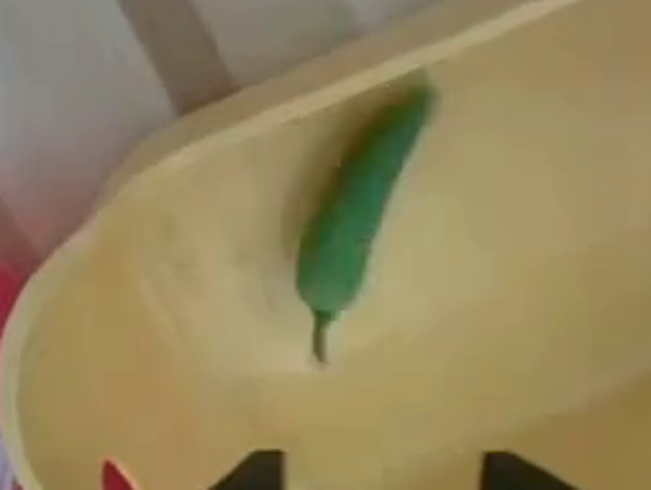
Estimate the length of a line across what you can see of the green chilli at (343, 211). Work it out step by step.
Actual size ≈ 1.5 cm
Endpoints: (318, 201), (379, 226)
Apparent size = √((379 - 318)² + (226 - 201)²) = 66 px
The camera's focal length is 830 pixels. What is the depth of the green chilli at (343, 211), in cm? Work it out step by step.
Distance from the camera = focal length × actual size / apparent size = 830 × 1.5 / 66 = 18.9 cm
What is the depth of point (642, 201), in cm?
21.2
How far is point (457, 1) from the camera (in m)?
0.173
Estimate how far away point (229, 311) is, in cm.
20.6
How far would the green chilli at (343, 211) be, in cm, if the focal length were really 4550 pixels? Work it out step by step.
Distance from the camera = focal length × actual size / apparent size = 4550 × 1.5 / 66 = 103.4 cm
